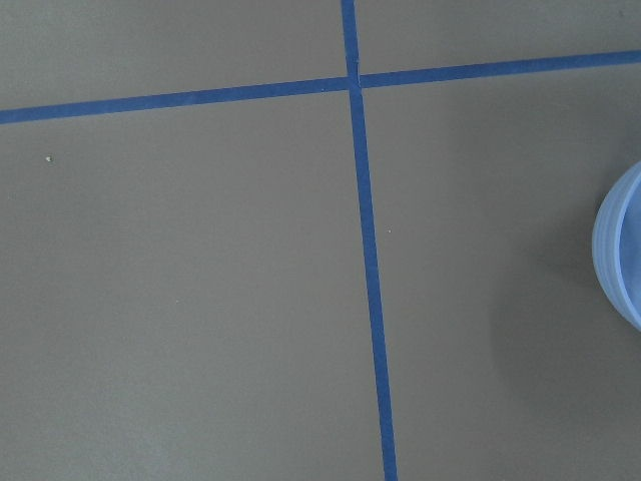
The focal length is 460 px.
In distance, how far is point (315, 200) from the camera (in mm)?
358

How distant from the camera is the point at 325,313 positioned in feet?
1.190

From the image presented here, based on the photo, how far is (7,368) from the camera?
1.196ft

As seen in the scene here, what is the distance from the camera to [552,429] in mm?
367

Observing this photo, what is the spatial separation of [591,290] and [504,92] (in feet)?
0.548

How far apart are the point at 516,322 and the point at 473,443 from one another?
10.2cm

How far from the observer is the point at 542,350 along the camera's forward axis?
1.194 ft

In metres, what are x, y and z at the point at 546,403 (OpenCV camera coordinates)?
(0.178, 0.127, 0.366)

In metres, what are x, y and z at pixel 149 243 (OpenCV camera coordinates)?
(-0.132, 0.000, 0.360)

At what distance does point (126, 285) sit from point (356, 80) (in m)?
0.237

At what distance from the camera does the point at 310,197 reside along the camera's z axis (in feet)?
1.175

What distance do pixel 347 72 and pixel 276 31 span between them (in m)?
0.061

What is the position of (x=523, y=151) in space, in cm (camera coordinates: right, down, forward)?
(15.5, -6.9, 35.6)

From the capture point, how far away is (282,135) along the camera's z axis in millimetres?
355

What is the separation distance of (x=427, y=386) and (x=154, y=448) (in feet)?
0.725

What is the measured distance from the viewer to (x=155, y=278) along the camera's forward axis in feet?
1.185

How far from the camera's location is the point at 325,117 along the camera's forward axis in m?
0.355

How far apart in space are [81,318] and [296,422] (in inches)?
7.38
